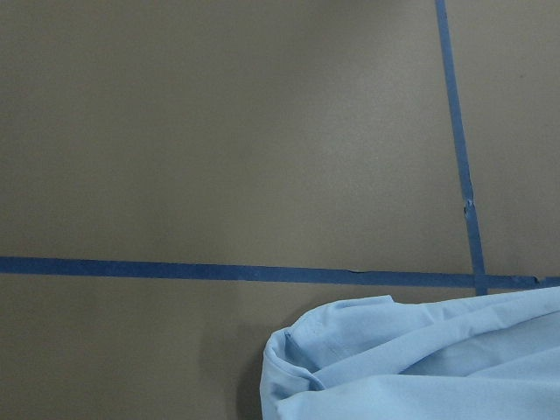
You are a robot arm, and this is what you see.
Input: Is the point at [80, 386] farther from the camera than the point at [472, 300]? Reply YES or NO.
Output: NO
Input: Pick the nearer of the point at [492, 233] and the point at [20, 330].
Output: point at [20, 330]
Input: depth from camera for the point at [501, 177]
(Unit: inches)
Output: 13.1
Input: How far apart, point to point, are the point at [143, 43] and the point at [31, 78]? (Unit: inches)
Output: 3.2
